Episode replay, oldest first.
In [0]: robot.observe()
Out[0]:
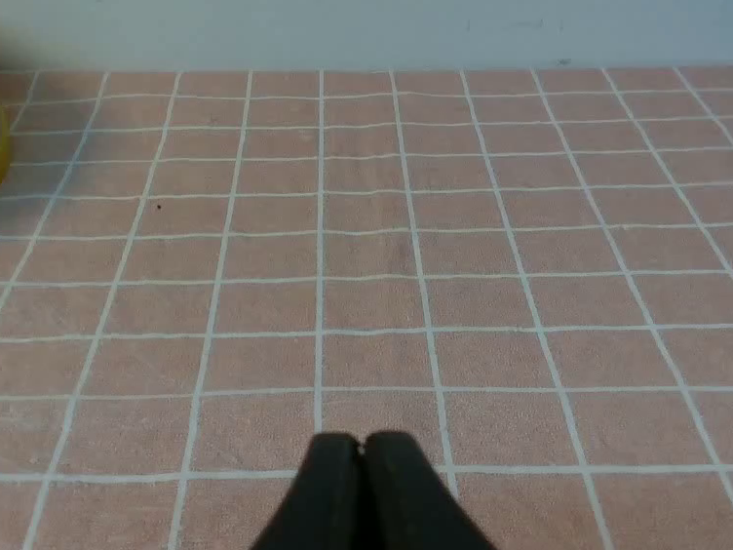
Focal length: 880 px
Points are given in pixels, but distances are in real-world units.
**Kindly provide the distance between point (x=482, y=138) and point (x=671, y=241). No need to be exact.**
139 mm

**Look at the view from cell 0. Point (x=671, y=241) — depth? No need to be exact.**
441 mm

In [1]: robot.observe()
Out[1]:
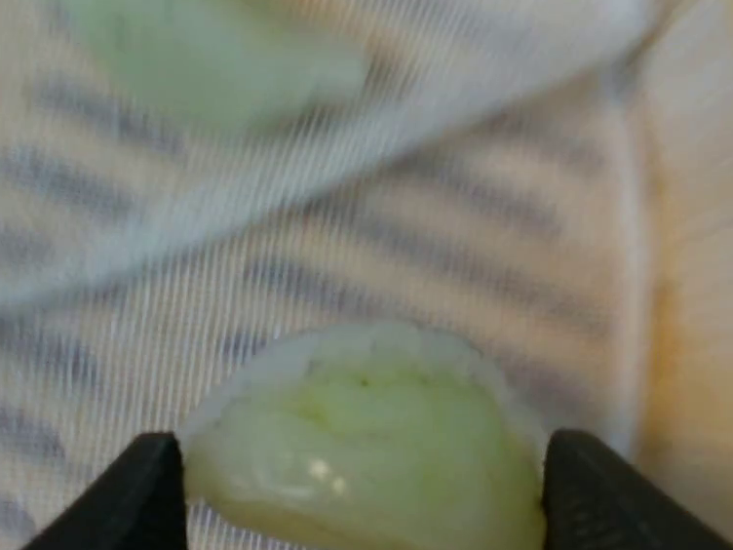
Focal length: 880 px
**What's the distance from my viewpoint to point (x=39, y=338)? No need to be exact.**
166 mm

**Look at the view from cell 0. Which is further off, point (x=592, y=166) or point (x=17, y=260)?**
point (x=592, y=166)

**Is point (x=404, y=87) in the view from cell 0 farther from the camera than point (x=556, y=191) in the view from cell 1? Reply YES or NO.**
YES

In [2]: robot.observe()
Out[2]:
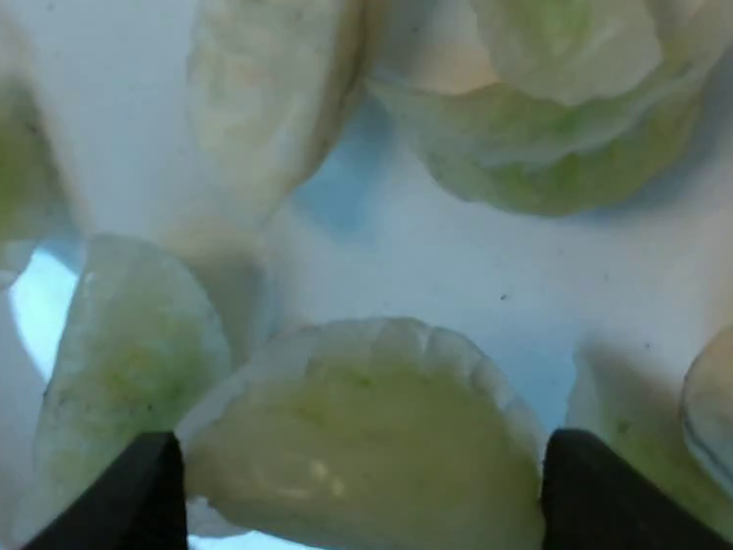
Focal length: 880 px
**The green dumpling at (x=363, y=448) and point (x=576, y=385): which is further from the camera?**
point (x=576, y=385)

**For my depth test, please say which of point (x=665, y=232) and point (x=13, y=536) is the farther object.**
point (x=13, y=536)

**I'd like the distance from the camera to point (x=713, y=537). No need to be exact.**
89 mm

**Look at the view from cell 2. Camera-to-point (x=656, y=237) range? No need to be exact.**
158 mm

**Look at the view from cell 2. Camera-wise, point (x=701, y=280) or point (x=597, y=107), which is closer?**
point (x=597, y=107)

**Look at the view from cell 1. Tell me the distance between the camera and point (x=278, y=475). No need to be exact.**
107 mm

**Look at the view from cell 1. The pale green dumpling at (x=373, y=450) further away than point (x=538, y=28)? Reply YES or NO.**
NO

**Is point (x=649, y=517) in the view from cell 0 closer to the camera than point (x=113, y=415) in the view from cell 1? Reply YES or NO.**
NO

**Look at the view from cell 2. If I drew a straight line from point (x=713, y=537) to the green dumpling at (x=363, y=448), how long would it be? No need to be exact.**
42 mm

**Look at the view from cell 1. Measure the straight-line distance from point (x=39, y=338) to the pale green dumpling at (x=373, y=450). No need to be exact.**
87 mm

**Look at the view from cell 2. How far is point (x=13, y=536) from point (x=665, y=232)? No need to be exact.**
148 mm

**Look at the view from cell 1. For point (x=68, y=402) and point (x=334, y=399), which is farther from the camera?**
point (x=68, y=402)

